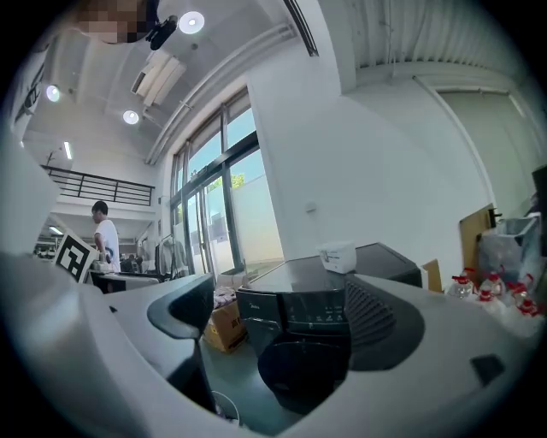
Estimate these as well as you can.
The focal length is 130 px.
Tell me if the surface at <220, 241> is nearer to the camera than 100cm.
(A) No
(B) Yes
(A)
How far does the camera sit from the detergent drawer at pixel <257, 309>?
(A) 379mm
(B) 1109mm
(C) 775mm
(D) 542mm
(A)
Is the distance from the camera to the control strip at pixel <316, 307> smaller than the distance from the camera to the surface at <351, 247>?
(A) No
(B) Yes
(B)
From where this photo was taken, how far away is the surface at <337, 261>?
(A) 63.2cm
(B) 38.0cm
(B)
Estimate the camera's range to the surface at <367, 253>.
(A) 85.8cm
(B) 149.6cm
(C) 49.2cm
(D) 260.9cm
(C)
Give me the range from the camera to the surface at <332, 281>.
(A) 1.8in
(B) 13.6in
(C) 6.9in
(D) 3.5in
(B)
